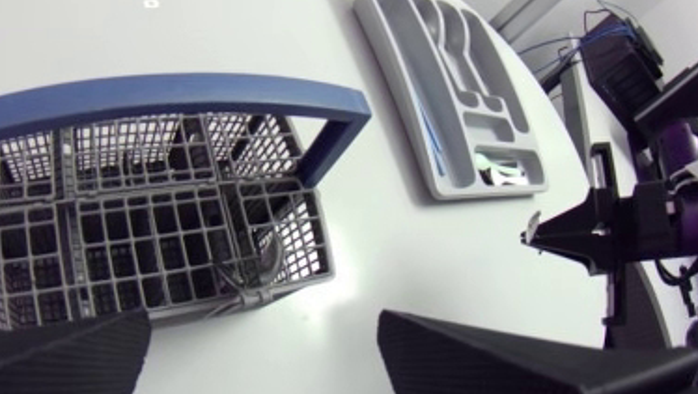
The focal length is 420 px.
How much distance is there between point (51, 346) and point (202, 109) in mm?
120

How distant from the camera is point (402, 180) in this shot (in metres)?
0.515

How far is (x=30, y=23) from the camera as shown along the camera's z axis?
0.341 m

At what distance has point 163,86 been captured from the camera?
0.149m

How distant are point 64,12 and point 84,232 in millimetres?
333

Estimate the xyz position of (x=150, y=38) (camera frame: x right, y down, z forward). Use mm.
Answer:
(-215, -182, 413)

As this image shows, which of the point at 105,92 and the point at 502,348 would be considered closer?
the point at 502,348

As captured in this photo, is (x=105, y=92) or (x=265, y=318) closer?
(x=105, y=92)

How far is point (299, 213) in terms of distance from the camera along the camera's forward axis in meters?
0.287

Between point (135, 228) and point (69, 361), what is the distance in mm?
178

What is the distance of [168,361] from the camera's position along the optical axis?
11.74 inches

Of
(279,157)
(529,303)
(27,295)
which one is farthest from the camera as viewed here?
(529,303)

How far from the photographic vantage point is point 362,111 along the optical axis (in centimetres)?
21.5

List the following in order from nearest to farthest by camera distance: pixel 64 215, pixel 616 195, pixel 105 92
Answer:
pixel 105 92 → pixel 64 215 → pixel 616 195

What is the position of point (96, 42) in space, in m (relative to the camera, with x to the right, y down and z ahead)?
(-0.264, -0.174, 0.376)

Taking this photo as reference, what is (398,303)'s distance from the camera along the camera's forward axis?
17.28 inches

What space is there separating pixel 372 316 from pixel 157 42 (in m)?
0.377

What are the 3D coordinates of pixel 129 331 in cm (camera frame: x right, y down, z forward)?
(-5.3, 3.3, 9.0)

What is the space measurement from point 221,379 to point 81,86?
0.267 metres

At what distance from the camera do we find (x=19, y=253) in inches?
7.12

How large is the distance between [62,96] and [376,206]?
376mm

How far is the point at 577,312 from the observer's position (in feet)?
2.061

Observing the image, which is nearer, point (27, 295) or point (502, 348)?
point (502, 348)
